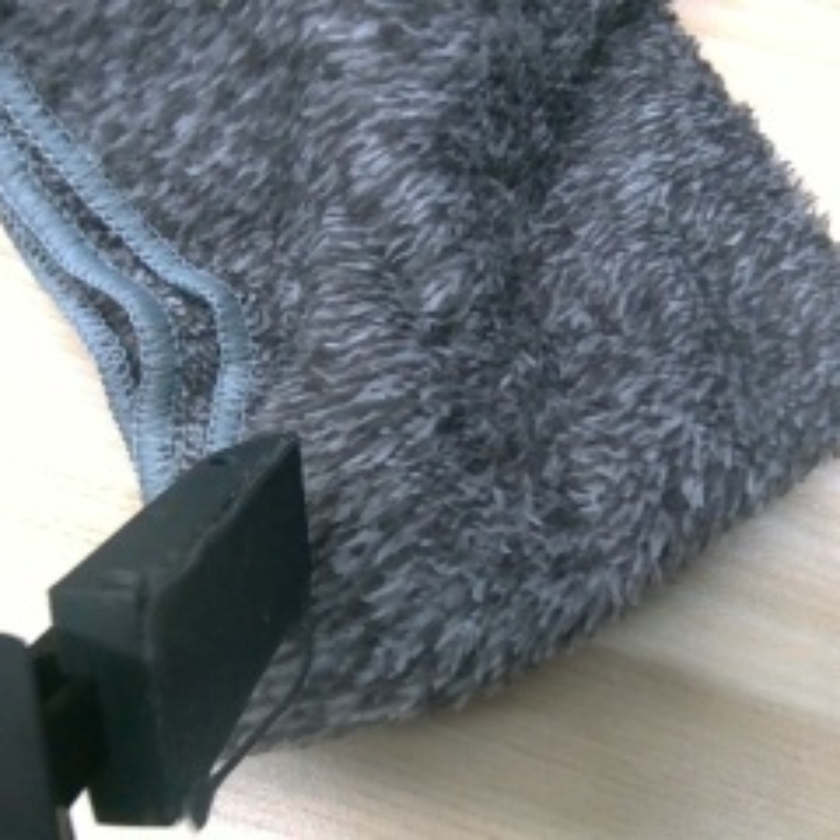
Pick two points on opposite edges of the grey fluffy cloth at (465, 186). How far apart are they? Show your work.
Actual size ~ 12.5 cm
Edge pixels: (107, 382), (700, 59)
Apparent size = sqrt((700 - 107)**2 + (382 - 59)**2) = 675 px
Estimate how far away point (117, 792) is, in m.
0.062
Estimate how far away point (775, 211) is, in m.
0.143
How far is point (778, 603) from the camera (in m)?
0.135
